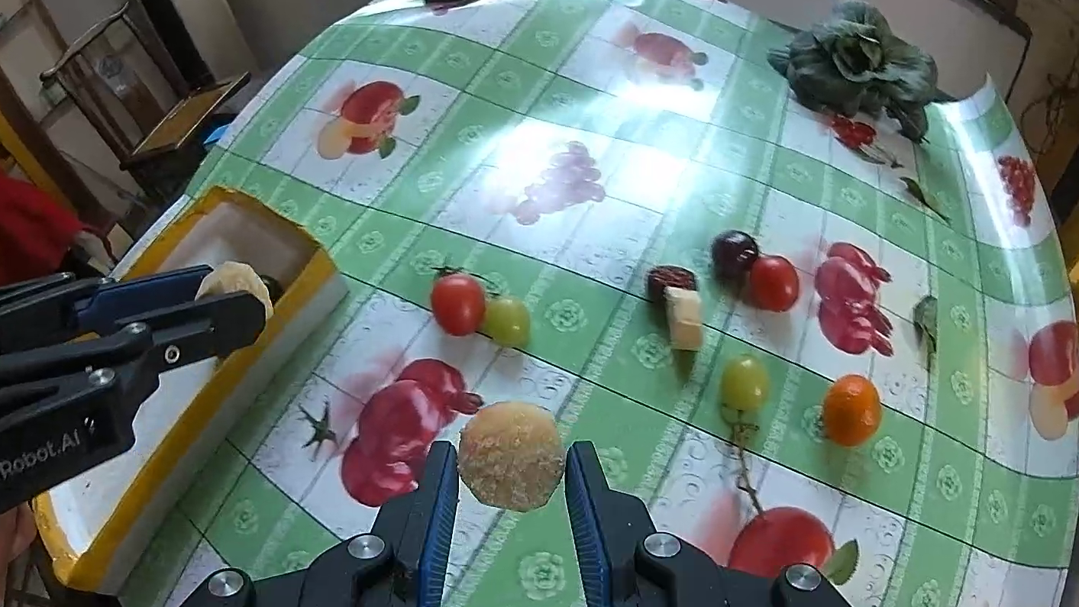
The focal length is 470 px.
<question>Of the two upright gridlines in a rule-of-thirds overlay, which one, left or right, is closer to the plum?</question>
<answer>Right.</answer>
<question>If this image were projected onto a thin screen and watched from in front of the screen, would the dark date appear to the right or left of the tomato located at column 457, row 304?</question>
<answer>Right.</answer>
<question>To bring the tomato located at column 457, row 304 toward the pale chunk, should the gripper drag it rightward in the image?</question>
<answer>Yes.</answer>
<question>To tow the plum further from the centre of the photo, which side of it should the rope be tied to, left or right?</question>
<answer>Right.</answer>
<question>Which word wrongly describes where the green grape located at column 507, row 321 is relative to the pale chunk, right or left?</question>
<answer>Right.</answer>
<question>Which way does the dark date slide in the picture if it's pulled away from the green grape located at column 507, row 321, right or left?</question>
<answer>Right.</answer>
